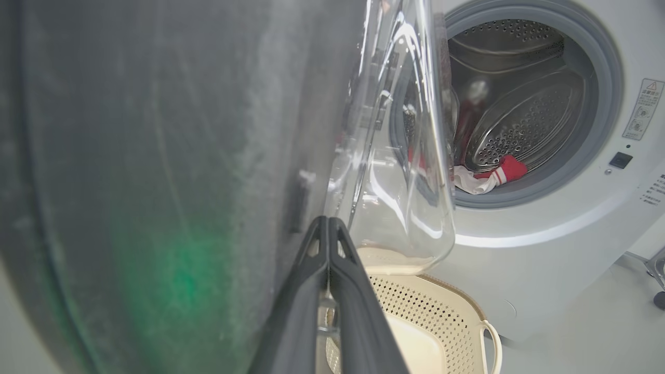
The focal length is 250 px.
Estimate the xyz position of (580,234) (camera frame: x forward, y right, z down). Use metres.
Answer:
(0.402, 0.411, 0.055)

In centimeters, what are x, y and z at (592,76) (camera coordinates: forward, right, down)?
(32.5, 35.8, -17.1)

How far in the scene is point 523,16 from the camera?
1.069ft

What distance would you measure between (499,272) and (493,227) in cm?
9.9

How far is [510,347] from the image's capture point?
0.59 m

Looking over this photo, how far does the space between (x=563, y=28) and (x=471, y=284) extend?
463mm

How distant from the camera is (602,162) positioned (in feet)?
1.18

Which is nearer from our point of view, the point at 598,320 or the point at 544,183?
the point at 544,183

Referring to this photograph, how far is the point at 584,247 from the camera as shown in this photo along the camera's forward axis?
0.41 metres

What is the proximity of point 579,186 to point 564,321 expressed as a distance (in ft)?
1.75

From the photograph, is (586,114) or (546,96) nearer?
(586,114)

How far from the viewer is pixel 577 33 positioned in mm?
303

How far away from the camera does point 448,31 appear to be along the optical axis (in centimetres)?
36.6

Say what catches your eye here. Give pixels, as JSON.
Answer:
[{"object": "door", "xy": [156, 156]}]

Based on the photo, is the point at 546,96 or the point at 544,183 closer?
the point at 544,183

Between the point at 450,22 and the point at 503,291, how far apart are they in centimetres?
50.6

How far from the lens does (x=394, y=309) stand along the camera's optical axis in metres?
0.59

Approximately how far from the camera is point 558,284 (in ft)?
1.50
